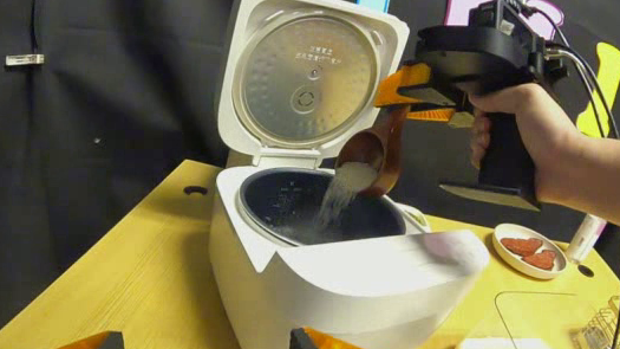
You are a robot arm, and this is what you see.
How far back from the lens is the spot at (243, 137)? The spot at (243, 137) sits about 0.489 m away.
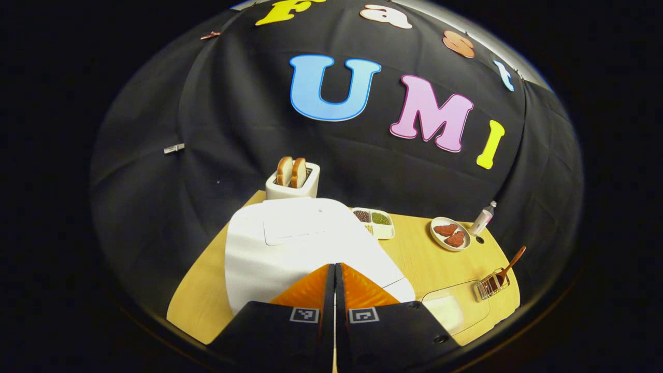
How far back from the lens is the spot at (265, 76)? The spot at (265, 76) sits about 0.445 m away.
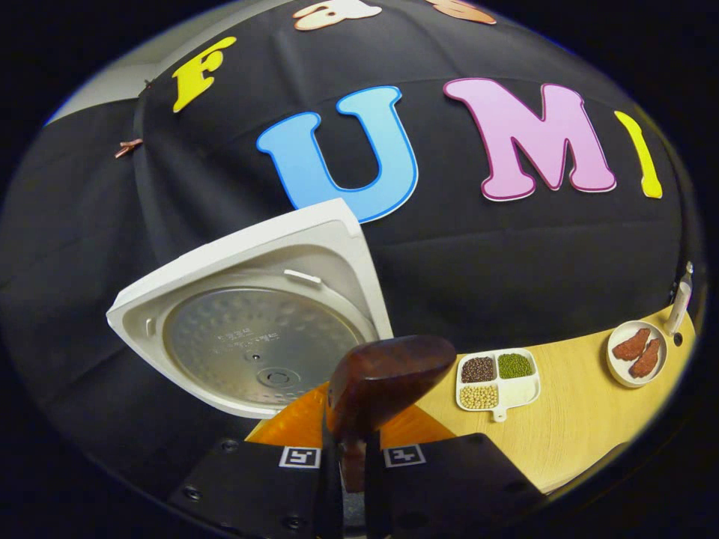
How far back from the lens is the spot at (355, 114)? The spot at (355, 114) sits about 0.358 m away.
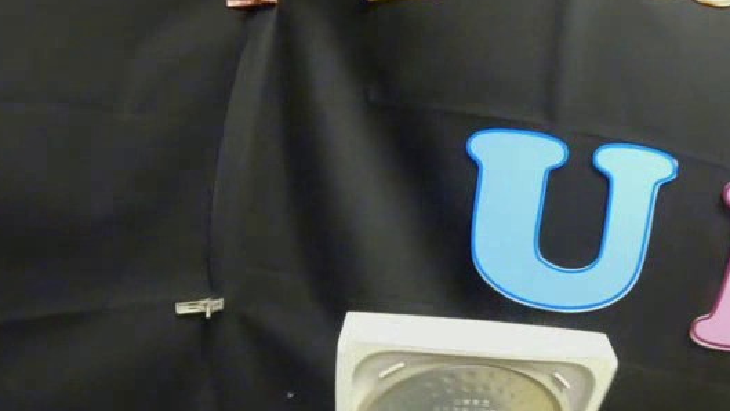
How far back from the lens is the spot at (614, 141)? The spot at (614, 141) sits about 0.598 m away.
